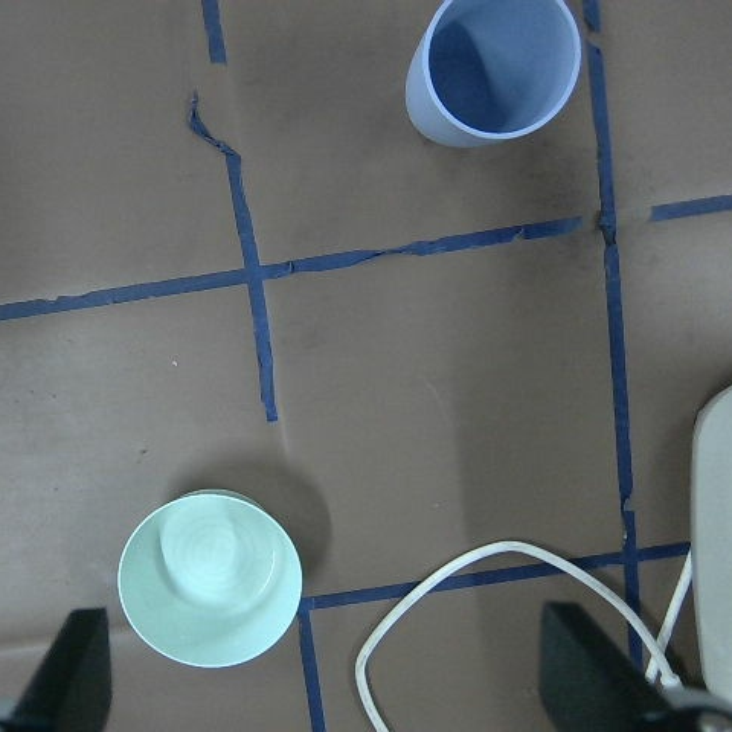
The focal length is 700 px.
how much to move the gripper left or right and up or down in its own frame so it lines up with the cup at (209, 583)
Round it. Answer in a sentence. The alignment correction needed for the cup at (209, 583) in gripper coordinates is 6 cm left and 13 cm down.
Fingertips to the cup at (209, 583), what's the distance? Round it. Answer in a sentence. The gap between the jaw tips and the cup at (209, 583) is about 35 cm.
